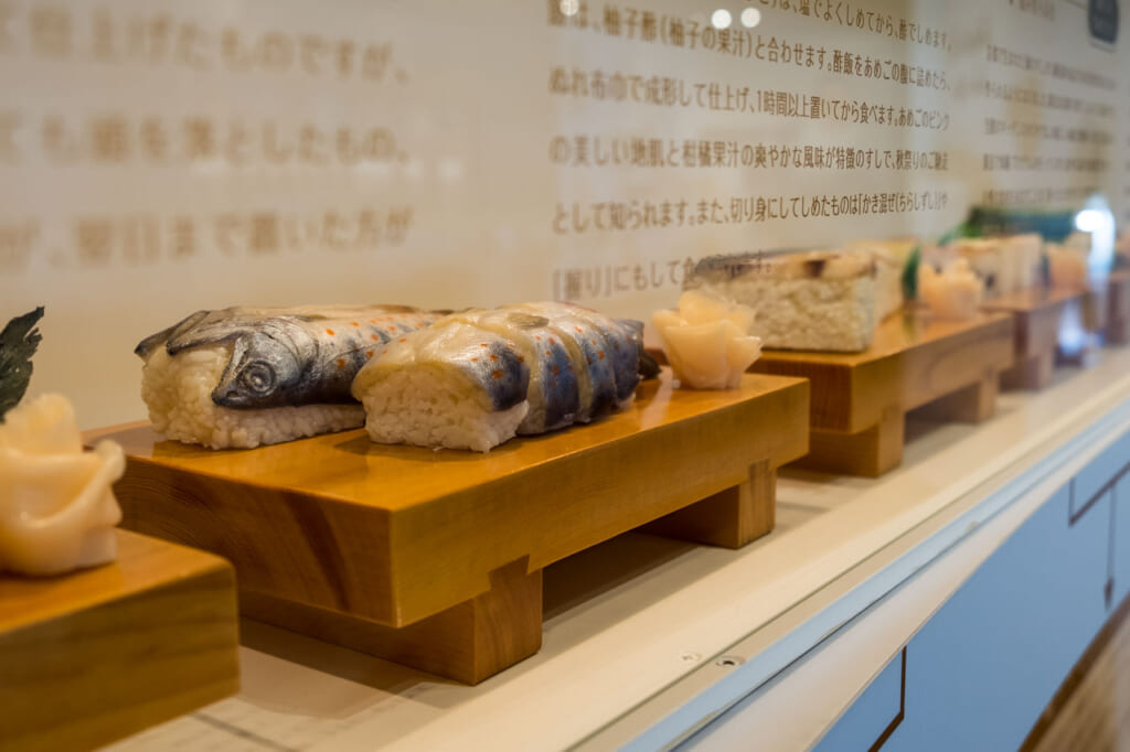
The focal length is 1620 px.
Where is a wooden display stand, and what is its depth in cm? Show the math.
Location: (461, 516)
Opposite edges: (134, 527), (806, 449)
Span in pixels = √((806 - 134)² + (527 - 449)²) = 677 px
Physical span ≈ 26.2 cm
Depth = focal length · physical span / span in pixels = 1620 · 26.2 / 677 = 62.7 cm
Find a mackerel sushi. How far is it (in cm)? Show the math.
Location: (266, 372)
Opposite edges: (141, 396), (439, 315)
Span in pixels = √((439 - 141)² + (396 - 315)²) = 309 px
Physical span ≈ 12.2 cm
Depth = focal length · physical span / span in pixels = 1620 · 12.2 / 309 = 64.0 cm
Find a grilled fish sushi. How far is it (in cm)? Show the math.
Location: (488, 375)
Opposite edges: (358, 397), (642, 350)
Span in pixels = √((642 - 358)² + (397 - 350)²) = 288 px
Physical span ≈ 11.6 cm
Depth = focal length · physical span / span in pixels = 1620 · 11.6 / 288 = 65.2 cm
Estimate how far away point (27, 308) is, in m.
0.56
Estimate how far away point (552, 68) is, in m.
0.75
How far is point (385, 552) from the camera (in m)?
0.57
